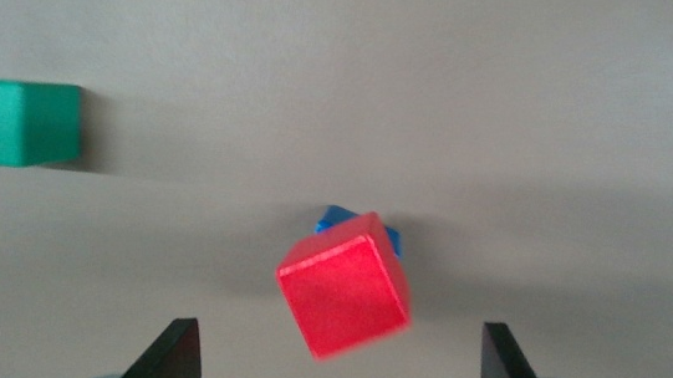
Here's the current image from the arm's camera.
From the tips of the fingers, how far is it to the red block at pixel x=345, y=297? In centimeters, please. Roughly is fine. Leave out the unit.
Answer: 5
